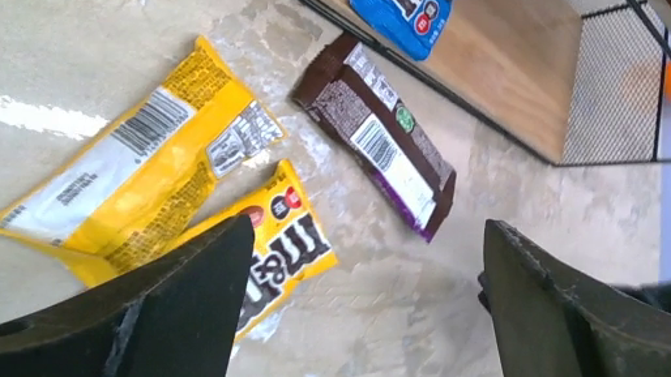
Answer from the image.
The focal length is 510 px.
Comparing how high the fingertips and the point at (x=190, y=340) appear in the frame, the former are higher.
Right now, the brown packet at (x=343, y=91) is 6.4 in from the gripper tips.
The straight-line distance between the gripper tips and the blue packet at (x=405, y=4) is 7.7 in.
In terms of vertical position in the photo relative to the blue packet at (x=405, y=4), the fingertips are further down.
